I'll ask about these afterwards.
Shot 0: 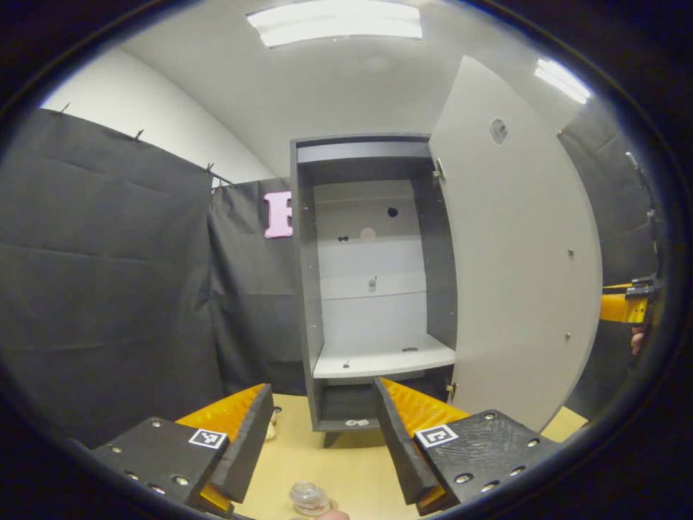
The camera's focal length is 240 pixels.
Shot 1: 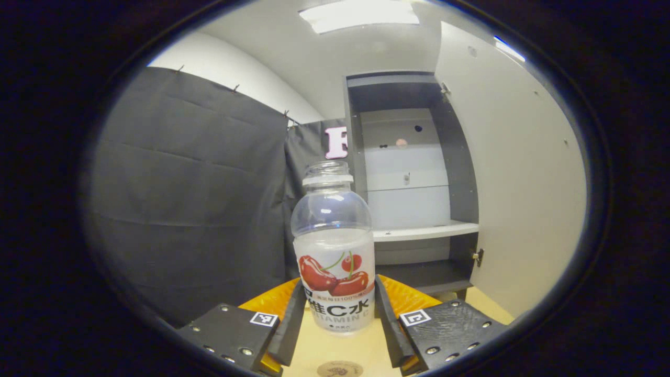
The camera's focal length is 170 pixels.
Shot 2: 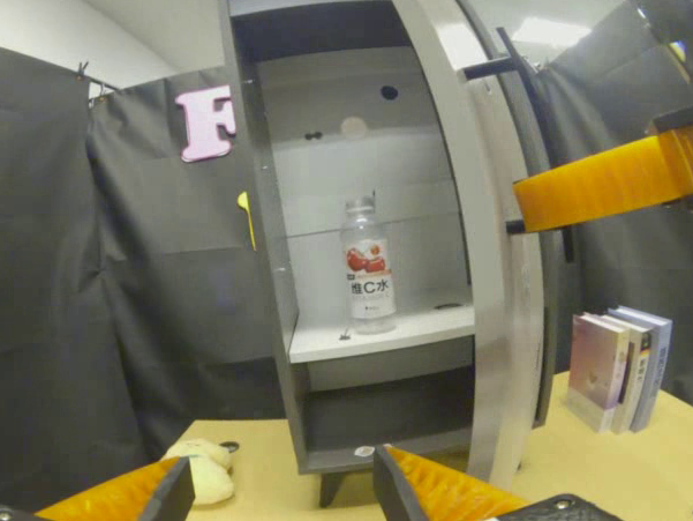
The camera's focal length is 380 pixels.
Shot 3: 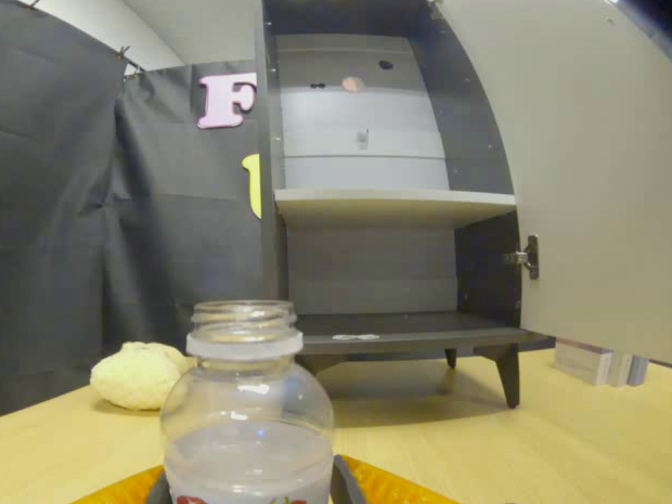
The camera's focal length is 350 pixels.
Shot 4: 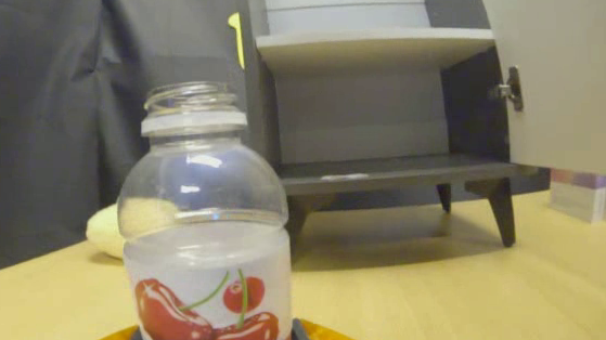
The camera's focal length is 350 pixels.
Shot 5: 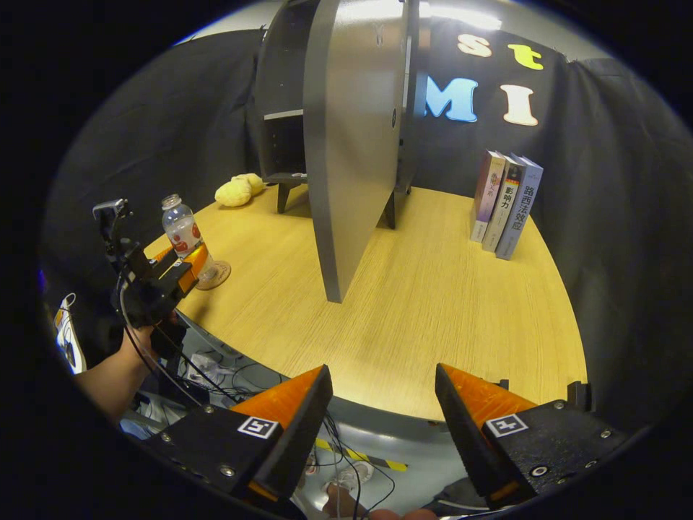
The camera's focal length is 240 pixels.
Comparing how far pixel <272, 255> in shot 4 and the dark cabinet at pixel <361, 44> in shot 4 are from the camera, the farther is the dark cabinet at pixel <361, 44> in shot 4.
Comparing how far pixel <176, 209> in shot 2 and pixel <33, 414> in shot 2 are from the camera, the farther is pixel <176, 209> in shot 2.
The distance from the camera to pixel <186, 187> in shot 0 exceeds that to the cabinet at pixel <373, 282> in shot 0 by 27 cm.
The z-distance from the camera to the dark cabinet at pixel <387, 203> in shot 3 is 48 cm.
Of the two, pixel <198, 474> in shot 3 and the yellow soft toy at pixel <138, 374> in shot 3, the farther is the yellow soft toy at pixel <138, 374> in shot 3.
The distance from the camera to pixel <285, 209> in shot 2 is 75 cm.
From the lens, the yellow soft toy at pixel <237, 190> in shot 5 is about 62 cm away.
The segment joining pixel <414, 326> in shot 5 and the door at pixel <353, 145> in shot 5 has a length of 28 cm.
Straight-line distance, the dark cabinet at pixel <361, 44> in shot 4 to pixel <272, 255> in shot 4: 43 cm.
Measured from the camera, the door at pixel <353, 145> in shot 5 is 16 cm away.
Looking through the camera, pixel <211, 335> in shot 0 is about 102 cm away.
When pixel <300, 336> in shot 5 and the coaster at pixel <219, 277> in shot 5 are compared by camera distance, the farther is the coaster at pixel <219, 277> in shot 5.
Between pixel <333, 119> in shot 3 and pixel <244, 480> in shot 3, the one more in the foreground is pixel <244, 480> in shot 3.
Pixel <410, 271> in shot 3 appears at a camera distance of 74 cm.
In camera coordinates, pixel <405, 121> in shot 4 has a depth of 73 cm.
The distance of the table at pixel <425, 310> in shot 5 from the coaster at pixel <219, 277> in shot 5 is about 39 cm.
